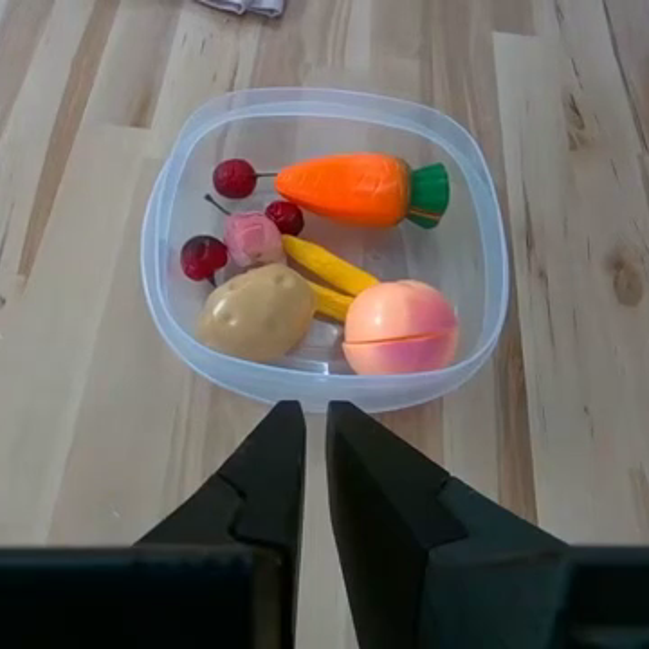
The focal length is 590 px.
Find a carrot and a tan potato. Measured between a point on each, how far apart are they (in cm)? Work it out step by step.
Carrot: at (361, 188), depth: about 30.3 cm
Tan potato: at (256, 314), depth: about 27.2 cm
Difference in the image plane: about 8.5 cm
Depth difference = 30.3 - 27.2 = 3.1 cm
Straight-line distance = sqrt(difference in the image plane^2 + depth difference^2) = sqrt(8.5^2 + 3.1^2) = 9.0 cm
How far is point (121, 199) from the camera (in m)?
0.34
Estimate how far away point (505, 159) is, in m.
0.37
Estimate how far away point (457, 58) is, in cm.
41.0
